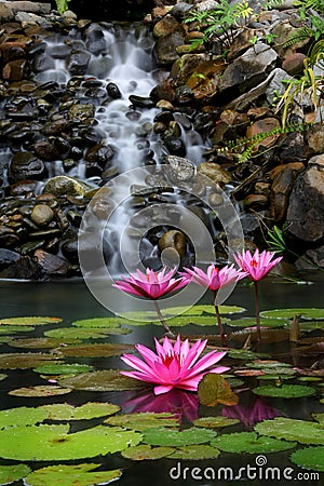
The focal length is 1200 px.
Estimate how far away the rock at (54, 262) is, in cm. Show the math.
Edges: (34, 254), (69, 268)
True size ≈ 20.0 cm
Apparent size = √((69 − 34)² + (268 − 254)²) = 38 px
Distance = focal length × true size / apparent size = 1200 × 20.0 / 38 = 631.6 cm
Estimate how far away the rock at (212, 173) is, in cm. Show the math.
Edges: (200, 163), (230, 181)
True size ≈ 22.1 cm
Apparent size = √((230 − 200)² + (181 − 163)²) = 35 px
Distance = focal length × true size / apparent size = 1200 × 22.1 / 35 = 757.7 cm
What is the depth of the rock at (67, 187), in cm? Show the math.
Edges: (44, 186), (91, 188)
True size ≈ 29.6 cm
Apparent size = √((91 − 44)² + (188 − 186)²) = 47 px
Distance = focal length × true size / apparent size = 1200 × 29.6 / 47 = 755.7 cm
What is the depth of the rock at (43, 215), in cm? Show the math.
Edges: (30, 215), (54, 215)
True size ≈ 13.5 cm
Apparent size = 54 − 30 = 24 px
Distance = focal length × true size / apparent size = 1200 × 13.5 / 24 = 675.0 cm
